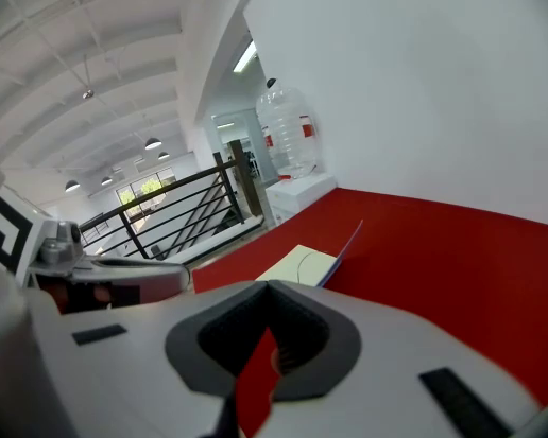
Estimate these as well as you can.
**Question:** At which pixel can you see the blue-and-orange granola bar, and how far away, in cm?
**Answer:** This photo doesn't show any blue-and-orange granola bar.

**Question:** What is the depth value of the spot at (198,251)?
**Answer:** ~220 centimetres

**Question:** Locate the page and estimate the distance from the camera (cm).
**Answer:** (298,263), 43 centimetres

